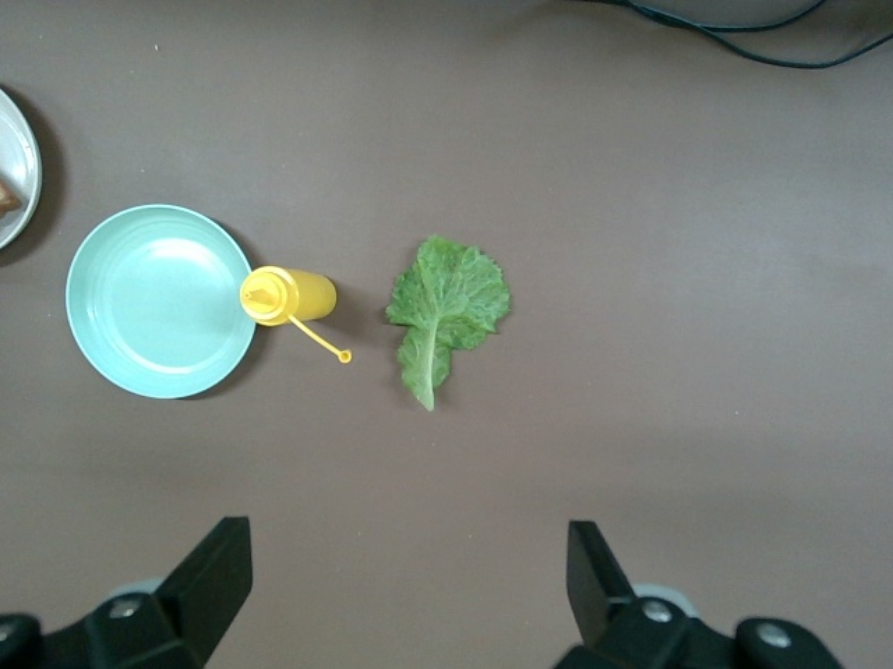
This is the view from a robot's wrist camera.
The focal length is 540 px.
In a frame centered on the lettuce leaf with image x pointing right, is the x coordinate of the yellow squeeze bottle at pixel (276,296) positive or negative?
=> negative
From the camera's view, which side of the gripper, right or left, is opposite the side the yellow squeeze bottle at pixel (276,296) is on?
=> right
